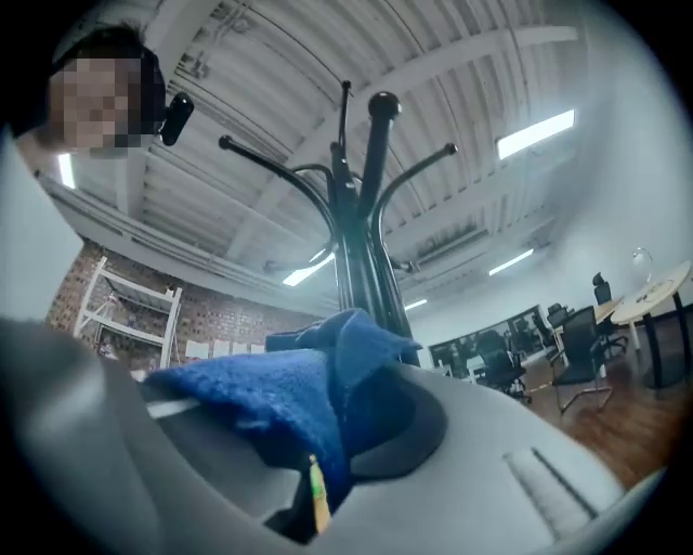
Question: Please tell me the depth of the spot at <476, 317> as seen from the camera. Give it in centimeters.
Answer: 387.9 cm from the camera.

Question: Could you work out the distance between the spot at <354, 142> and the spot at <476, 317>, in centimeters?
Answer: It's about 502.7 cm.

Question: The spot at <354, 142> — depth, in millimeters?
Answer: Estimated at 1349 mm.

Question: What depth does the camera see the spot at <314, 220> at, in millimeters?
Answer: Its depth is about 2131 mm.

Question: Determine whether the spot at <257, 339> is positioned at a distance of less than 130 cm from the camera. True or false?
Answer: false

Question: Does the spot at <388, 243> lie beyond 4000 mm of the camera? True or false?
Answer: false

